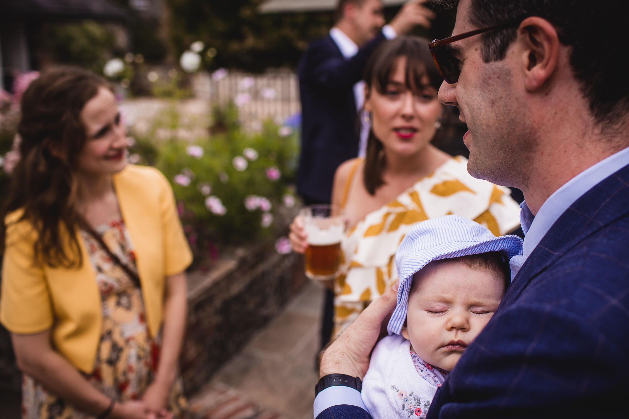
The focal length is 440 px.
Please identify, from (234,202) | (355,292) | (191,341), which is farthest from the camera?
(234,202)

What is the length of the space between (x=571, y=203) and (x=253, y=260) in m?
3.39

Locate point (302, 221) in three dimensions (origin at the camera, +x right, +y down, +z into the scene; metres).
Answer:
(-0.06, 0.06, 2.15)

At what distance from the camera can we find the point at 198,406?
121 inches

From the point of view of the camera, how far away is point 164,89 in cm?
543

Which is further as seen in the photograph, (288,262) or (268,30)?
(268,30)

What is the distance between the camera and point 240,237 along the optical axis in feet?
13.4

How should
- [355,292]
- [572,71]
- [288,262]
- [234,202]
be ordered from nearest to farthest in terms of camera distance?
[572,71], [355,292], [234,202], [288,262]

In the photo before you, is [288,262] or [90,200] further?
[288,262]

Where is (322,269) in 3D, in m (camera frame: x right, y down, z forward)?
(0.04, 0.28, 2.06)

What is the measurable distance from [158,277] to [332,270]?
0.91m

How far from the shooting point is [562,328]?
2.19ft

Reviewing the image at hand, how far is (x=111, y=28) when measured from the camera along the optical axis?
68.3 ft

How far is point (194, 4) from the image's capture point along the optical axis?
18663mm

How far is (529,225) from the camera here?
1.12m

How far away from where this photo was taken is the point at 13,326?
190 centimetres

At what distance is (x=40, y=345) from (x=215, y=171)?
7.62ft

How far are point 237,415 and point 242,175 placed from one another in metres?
2.01

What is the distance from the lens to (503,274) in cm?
117

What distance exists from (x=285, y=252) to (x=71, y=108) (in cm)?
229

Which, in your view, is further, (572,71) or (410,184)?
(410,184)

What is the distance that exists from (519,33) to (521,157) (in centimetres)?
26

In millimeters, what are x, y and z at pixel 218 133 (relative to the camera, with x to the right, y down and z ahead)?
(-1521, -1199, 6980)
